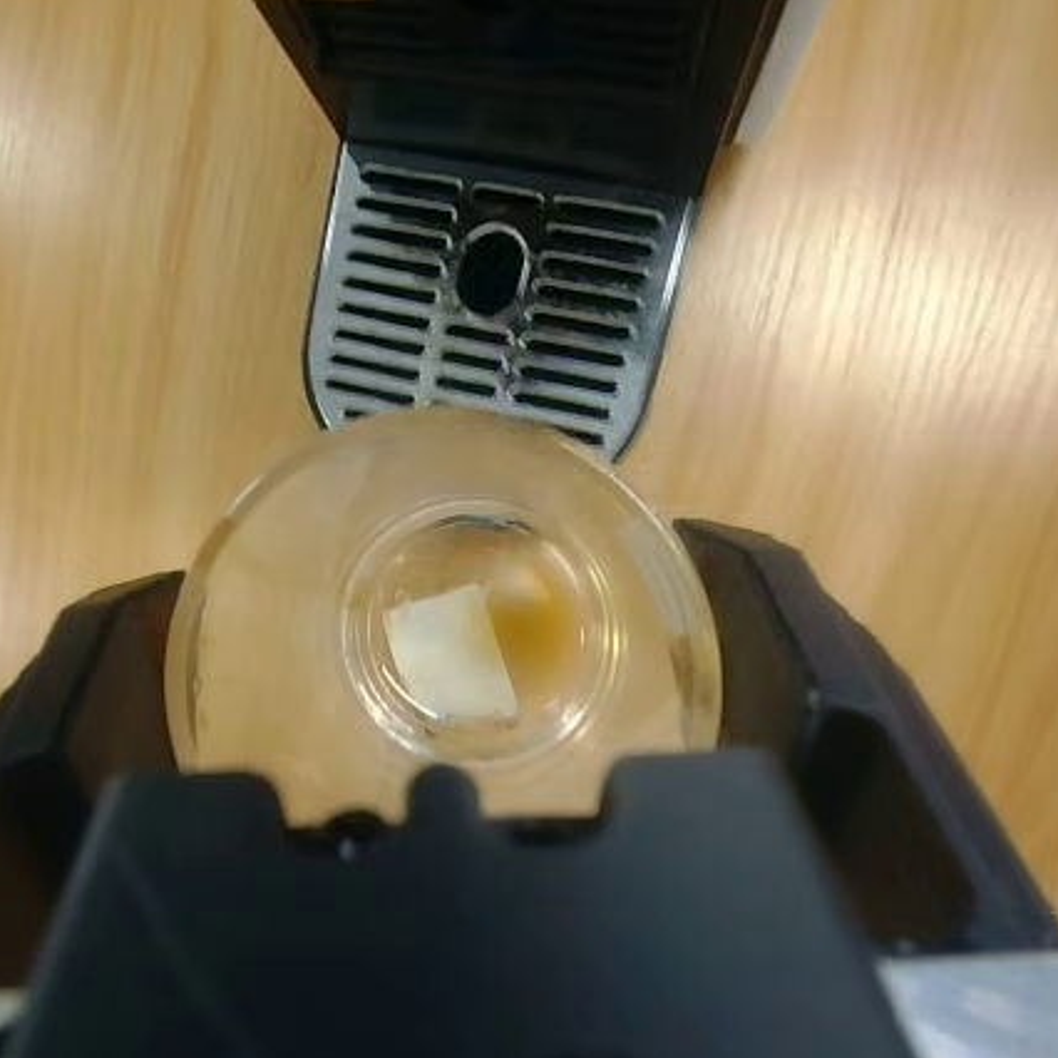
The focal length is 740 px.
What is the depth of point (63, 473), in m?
0.23
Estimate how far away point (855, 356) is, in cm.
18.0
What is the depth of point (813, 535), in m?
0.19
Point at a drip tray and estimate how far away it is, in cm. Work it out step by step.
Location: (478, 286)
Opposite edges: (319, 280), (664, 339)
Apparent span = √((664 − 319)² + (339 − 280)²) = 350 px
Real span ≈ 8.3 cm
Depth = focal length × real span ÷ apparent span = 740 × 8.3 ÷ 350 = 17.5 cm
